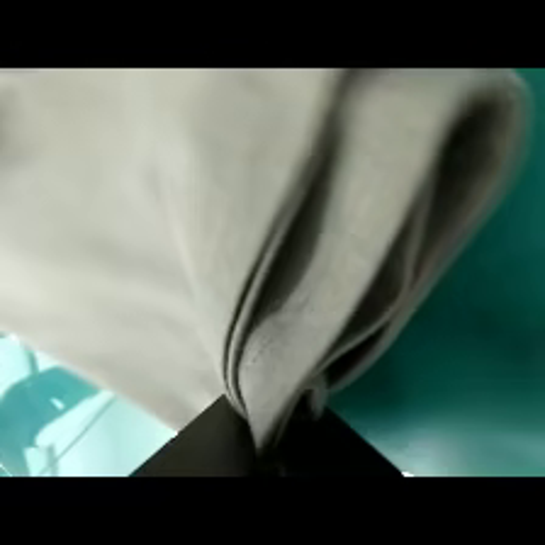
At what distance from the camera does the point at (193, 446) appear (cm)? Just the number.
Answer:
11.6
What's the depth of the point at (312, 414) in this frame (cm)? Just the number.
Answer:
13.1
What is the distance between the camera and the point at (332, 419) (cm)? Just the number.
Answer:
12.8
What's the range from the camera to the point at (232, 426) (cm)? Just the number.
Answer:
12.6
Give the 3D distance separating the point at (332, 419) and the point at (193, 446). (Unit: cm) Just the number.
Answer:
3.3
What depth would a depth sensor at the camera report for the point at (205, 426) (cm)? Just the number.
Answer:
12.6
